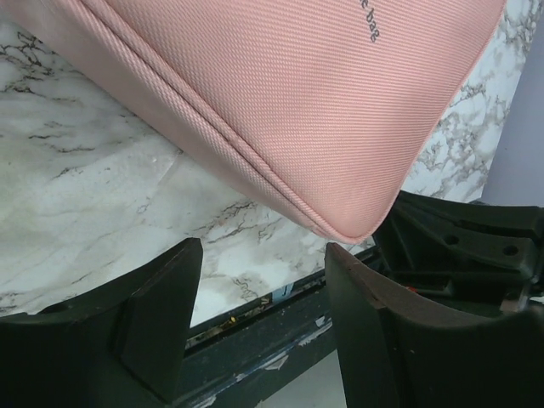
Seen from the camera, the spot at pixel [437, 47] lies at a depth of 19 centimeters.
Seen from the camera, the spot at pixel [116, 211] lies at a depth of 20 centimeters.
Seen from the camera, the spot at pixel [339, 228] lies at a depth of 19 centimeters.
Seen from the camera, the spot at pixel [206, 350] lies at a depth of 30 centimeters.
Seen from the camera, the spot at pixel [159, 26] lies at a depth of 10 centimeters.
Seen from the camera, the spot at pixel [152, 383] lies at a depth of 9 centimeters.
